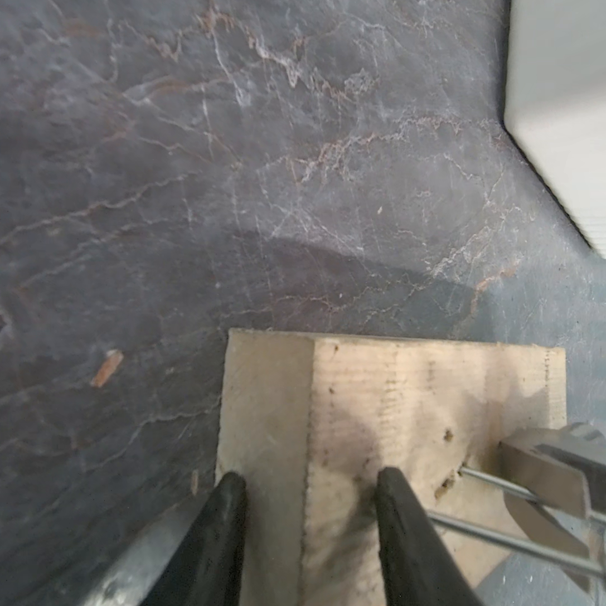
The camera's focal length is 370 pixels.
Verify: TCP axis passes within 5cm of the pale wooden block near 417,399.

yes

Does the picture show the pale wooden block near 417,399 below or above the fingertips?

above

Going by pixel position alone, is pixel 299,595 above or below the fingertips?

below

